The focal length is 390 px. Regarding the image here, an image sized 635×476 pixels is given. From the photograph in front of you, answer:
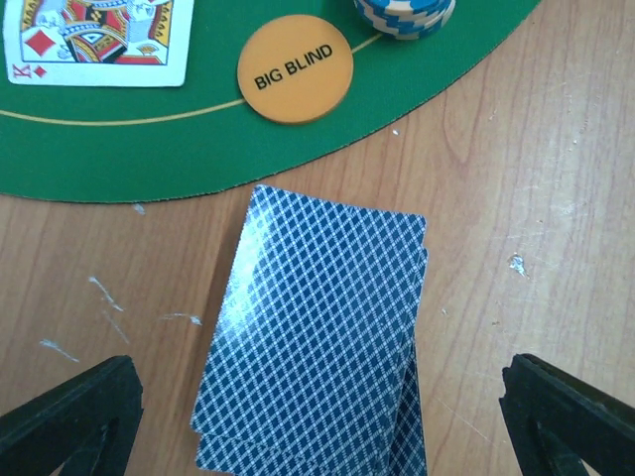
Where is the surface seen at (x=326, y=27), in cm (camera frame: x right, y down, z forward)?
(0.5, -8.9, 16.3)

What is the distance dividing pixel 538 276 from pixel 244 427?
4.71 inches

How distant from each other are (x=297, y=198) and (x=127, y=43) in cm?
11.3

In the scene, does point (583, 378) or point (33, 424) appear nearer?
point (33, 424)

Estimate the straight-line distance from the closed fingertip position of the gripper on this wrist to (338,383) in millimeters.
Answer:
30

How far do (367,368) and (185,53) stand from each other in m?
0.151

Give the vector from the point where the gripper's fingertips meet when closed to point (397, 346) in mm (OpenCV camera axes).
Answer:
(24, -2, 25)

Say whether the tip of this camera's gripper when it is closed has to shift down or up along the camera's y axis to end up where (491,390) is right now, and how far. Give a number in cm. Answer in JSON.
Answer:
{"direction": "down", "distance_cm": 2.1}

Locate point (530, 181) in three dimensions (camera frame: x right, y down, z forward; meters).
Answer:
(0.085, -0.023, 0.152)

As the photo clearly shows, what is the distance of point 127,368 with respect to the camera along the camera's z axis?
9.1cm

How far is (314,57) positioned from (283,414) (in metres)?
0.137

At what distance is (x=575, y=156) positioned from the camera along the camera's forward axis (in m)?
0.152

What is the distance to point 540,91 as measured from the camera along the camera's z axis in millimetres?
157

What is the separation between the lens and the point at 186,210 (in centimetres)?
16.3

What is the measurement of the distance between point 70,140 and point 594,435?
0.202 m

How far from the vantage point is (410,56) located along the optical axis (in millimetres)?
162

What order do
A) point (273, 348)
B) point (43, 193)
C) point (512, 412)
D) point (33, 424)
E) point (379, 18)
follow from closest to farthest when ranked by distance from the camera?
point (33, 424) < point (512, 412) < point (273, 348) < point (379, 18) < point (43, 193)

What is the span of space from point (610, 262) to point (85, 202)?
0.702 ft

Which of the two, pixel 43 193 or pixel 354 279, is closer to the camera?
pixel 354 279

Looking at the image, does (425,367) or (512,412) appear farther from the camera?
(425,367)

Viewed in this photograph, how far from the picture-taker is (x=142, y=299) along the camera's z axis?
15.9 cm

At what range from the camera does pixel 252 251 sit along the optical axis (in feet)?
0.429

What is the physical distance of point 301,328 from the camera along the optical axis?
126 mm

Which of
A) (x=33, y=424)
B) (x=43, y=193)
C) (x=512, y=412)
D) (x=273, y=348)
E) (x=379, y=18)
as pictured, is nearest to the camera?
(x=33, y=424)

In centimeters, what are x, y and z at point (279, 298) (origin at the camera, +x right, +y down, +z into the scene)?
(-1.2, 2.0, 12.9)

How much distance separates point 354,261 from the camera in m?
0.128

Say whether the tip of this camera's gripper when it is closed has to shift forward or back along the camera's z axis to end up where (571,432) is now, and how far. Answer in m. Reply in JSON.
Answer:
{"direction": "back", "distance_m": 0.025}
